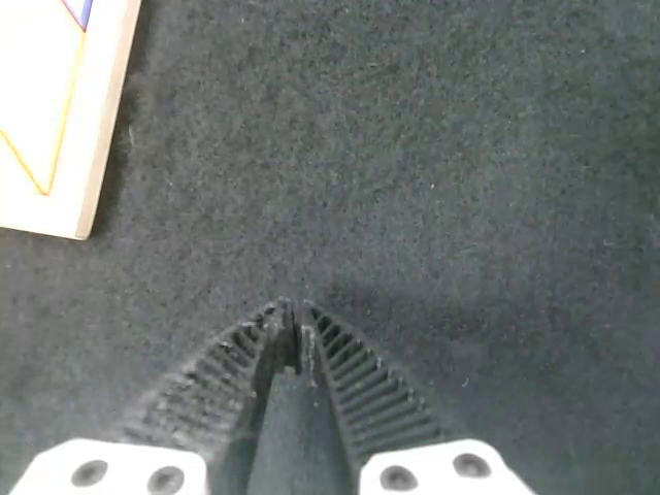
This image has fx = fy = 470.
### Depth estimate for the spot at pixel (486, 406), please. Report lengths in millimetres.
approx. 130 mm

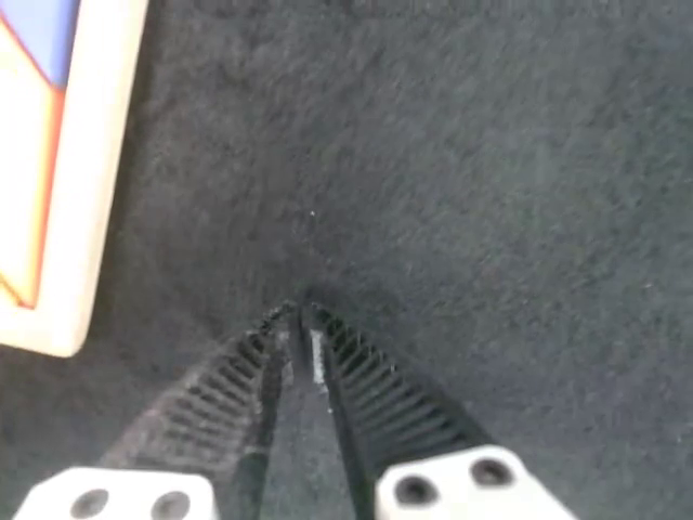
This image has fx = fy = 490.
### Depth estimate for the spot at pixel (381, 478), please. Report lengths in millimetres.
approx. 77 mm

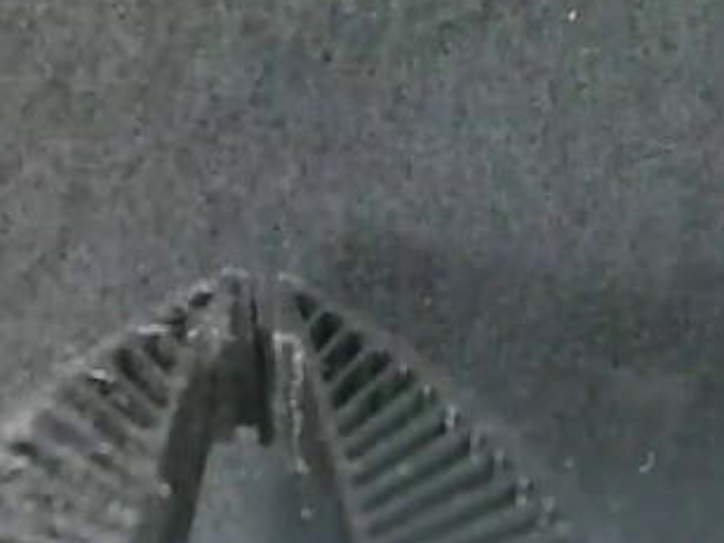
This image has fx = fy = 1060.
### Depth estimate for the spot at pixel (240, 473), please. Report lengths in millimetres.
approx. 134 mm

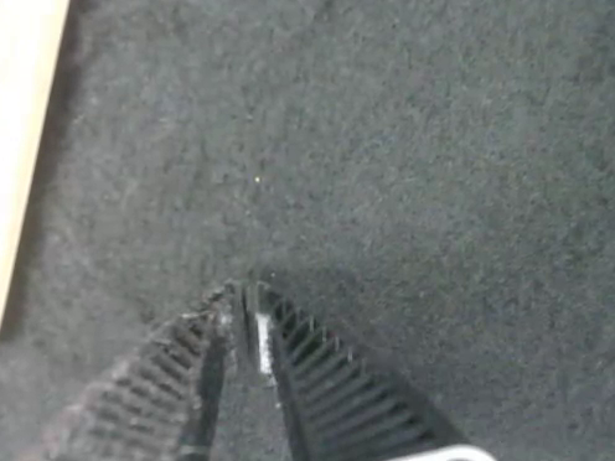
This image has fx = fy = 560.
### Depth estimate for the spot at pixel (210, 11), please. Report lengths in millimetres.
approx. 110 mm

